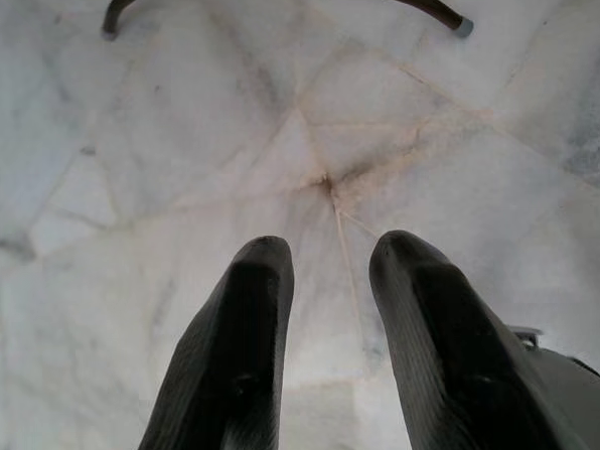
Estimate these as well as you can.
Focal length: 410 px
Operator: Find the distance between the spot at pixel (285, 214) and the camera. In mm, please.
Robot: About 697 millimeters from the camera.
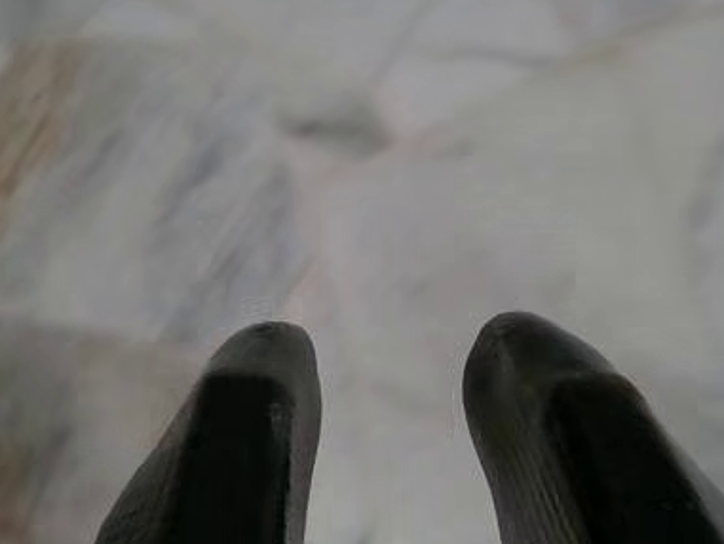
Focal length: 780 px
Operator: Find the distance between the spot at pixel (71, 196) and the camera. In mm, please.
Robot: About 843 millimeters from the camera.
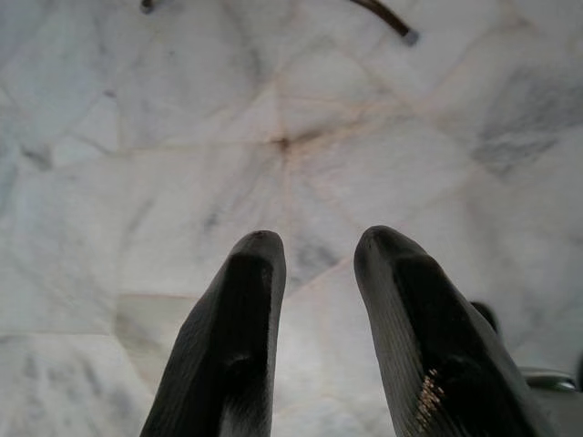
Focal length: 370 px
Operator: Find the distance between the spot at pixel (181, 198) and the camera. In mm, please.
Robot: About 824 millimeters from the camera.
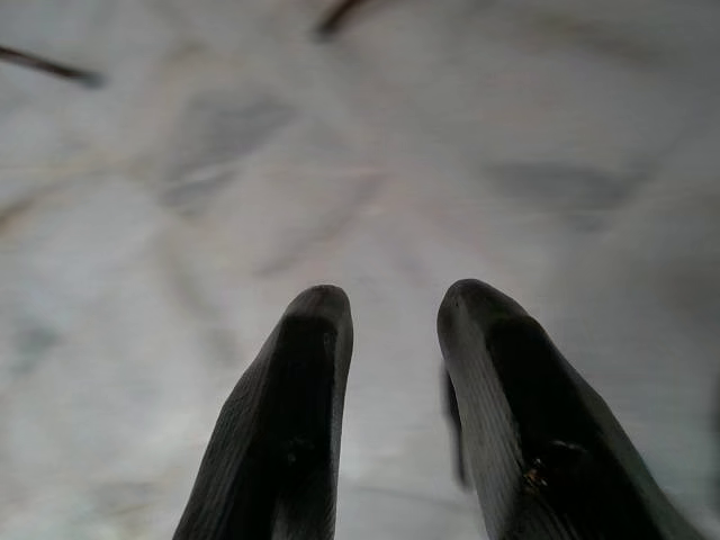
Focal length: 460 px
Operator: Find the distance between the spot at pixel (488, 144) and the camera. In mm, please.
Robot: About 801 millimeters from the camera.
